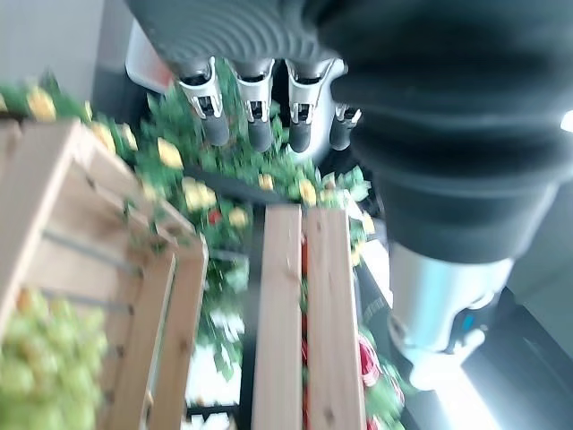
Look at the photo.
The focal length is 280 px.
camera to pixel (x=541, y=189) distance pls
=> about 6.8 centimeters
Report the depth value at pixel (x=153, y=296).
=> about 48.1 centimeters
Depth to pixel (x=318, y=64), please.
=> about 9.8 centimeters
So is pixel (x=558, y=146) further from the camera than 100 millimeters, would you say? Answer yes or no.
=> no
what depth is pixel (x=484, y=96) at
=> about 5.3 centimeters
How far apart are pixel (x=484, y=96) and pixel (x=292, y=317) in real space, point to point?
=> about 30.1 centimeters
